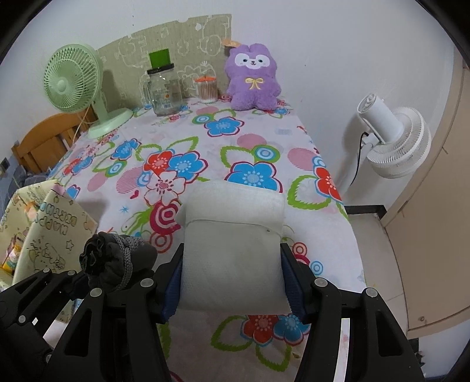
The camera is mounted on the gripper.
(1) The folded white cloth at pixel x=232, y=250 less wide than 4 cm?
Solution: No.
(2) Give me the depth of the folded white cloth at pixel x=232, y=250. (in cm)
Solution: About 9.8 cm.
